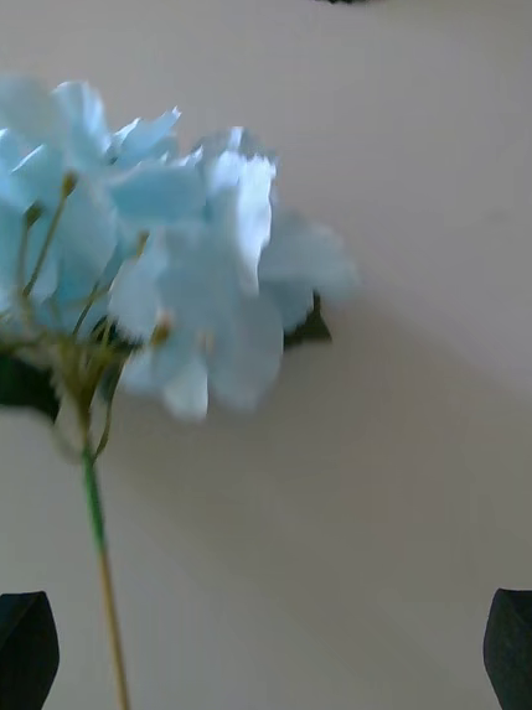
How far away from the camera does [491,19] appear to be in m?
0.217

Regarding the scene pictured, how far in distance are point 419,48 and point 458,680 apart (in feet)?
0.876

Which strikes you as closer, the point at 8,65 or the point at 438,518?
the point at 438,518

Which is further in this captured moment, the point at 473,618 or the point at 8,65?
the point at 8,65

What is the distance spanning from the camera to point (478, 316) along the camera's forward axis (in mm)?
204

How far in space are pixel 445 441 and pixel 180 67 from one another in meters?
0.204

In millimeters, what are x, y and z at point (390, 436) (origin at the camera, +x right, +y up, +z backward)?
(51, -34, -201)

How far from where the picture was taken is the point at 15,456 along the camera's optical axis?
211mm

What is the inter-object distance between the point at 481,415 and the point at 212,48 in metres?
0.201

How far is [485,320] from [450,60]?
116mm

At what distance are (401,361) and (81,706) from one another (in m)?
0.198

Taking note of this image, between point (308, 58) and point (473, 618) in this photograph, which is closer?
point (473, 618)

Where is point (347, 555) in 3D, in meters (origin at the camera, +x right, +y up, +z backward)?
(0.034, -0.082, -0.198)

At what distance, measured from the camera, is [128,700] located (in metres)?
0.197

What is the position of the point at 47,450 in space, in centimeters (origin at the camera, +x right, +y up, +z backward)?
(-9.6, -4.2, -21.0)

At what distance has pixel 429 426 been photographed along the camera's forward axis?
0.201 m

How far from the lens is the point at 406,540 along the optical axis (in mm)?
197

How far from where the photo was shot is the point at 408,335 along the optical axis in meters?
0.205

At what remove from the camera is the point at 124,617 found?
0.660 ft

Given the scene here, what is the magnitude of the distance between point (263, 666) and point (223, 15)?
0.286 metres

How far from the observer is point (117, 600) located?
0.664ft
